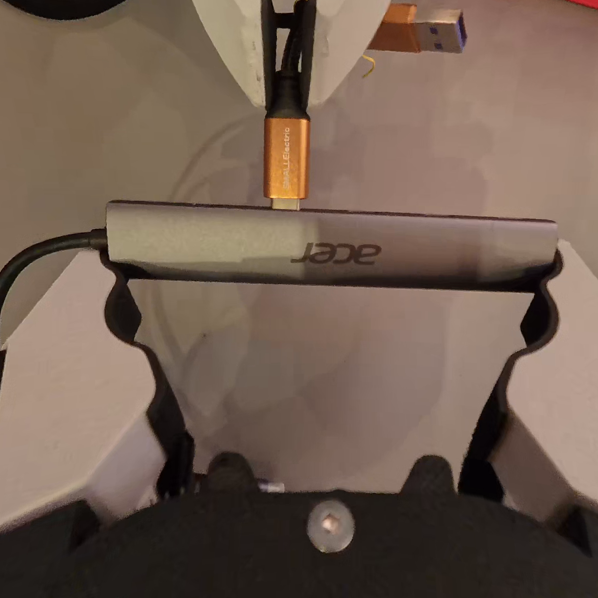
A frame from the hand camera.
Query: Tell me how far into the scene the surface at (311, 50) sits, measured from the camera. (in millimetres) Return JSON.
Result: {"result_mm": 86}
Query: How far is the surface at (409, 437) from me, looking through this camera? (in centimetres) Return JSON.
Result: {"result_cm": 20.7}
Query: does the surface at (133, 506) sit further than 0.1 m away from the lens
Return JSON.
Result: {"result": false}
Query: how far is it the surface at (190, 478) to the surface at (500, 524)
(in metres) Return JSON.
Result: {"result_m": 0.173}
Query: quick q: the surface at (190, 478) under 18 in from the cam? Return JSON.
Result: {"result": true}
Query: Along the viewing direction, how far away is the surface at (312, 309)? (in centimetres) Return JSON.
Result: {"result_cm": 21.6}
